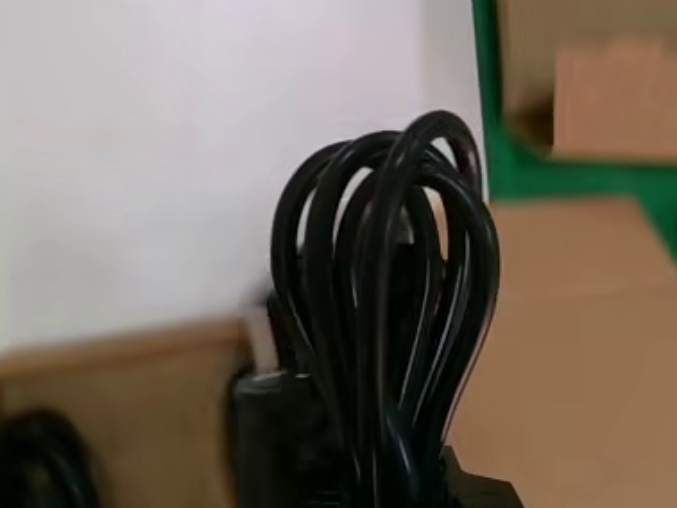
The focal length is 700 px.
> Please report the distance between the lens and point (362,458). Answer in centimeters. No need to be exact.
The camera is 12 centimeters from point (362,458).
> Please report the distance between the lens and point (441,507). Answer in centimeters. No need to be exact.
The camera is 12 centimeters from point (441,507).
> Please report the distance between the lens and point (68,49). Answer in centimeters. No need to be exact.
The camera is 35 centimeters from point (68,49).
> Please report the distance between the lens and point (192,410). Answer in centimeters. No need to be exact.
The camera is 33 centimeters from point (192,410).
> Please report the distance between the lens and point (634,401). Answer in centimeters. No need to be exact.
The camera is 36 centimeters from point (634,401).
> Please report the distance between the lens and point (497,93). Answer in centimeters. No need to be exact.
The camera is 38 centimeters from point (497,93).
